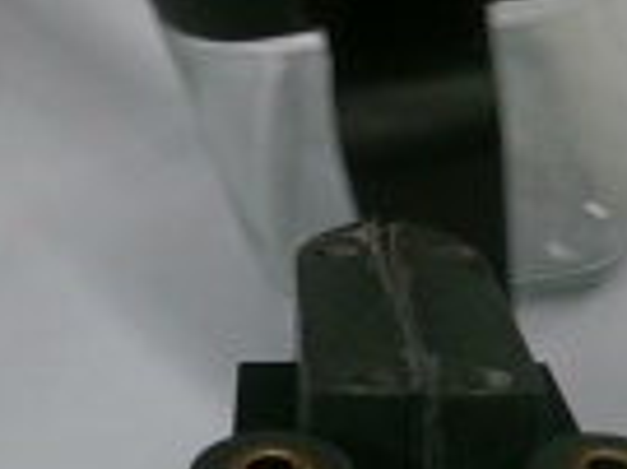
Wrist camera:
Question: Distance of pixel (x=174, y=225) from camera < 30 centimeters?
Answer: yes

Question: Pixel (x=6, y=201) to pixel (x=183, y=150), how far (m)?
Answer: 0.040 meters

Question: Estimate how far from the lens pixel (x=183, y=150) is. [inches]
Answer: 8.6 inches

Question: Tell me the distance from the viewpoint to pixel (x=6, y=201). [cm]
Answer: 22.0 centimeters

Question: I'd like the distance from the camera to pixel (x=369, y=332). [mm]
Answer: 84 millimeters

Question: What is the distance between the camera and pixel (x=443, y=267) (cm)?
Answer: 9.4 centimeters

